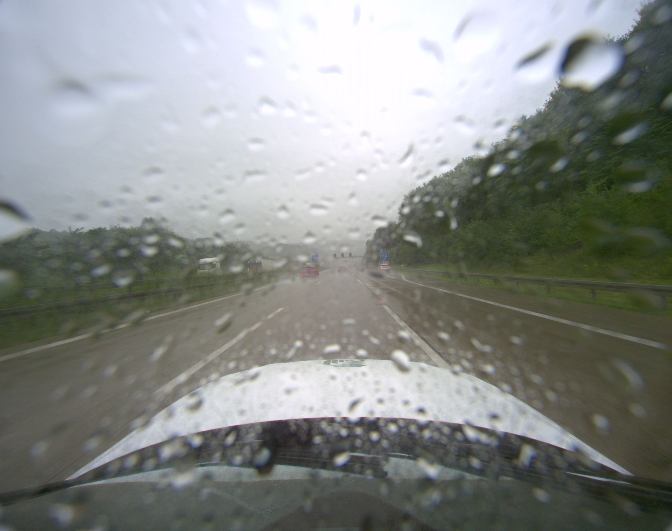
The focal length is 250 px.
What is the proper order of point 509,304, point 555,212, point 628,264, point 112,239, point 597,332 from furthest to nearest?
point 112,239 > point 555,212 > point 628,264 > point 509,304 > point 597,332

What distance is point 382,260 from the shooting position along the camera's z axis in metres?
77.1

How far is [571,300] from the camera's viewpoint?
9.38 meters

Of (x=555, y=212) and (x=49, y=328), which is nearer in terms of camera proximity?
(x=49, y=328)

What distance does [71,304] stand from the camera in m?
6.96

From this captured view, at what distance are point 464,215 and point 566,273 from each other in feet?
84.1

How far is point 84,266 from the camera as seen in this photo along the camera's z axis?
30.1 metres

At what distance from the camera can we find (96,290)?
25.6ft

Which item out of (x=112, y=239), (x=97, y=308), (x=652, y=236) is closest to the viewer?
(x=97, y=308)

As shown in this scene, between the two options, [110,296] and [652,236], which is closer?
[110,296]

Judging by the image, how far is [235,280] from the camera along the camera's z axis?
16882 millimetres

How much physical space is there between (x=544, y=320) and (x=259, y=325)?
725cm

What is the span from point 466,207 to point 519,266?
66.3 ft

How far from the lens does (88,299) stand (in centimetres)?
730

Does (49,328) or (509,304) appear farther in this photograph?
(509,304)

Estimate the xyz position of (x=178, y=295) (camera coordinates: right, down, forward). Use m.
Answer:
(-7.03, 1.33, 10.89)

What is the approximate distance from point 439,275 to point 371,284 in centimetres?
5107

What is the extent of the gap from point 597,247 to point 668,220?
2823 millimetres

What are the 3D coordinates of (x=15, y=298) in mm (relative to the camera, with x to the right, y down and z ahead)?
(-7784, 813, 6012)

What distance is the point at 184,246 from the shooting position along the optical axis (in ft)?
165

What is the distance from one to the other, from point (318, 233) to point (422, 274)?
50196mm

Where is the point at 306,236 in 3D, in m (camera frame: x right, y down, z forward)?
(-10.38, -8.48, 77.04)

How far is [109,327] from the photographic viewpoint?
21.9 ft
